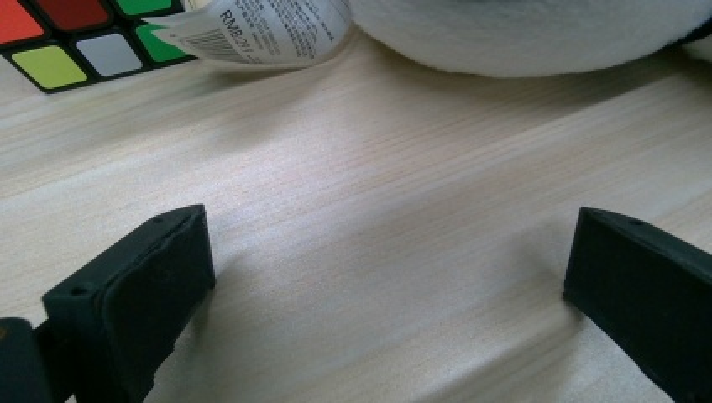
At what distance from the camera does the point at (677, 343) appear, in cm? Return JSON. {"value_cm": 6.0}
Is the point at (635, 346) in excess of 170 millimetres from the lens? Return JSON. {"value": false}
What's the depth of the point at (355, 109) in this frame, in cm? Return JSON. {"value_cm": 12.3}
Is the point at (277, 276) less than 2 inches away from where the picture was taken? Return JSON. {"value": false}
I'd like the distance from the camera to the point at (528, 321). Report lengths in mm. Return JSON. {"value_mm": 93}
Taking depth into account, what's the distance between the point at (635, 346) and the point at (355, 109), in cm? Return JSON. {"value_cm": 9.6}
